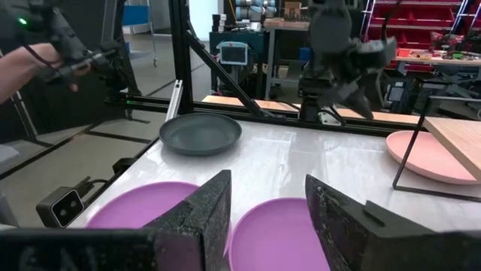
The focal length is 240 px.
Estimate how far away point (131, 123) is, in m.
2.605
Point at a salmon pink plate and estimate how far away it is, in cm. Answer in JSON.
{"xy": [431, 162], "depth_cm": 51.9}
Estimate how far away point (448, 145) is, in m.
0.318
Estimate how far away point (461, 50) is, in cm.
262.4
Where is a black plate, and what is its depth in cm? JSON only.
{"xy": [201, 134], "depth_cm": 61.5}
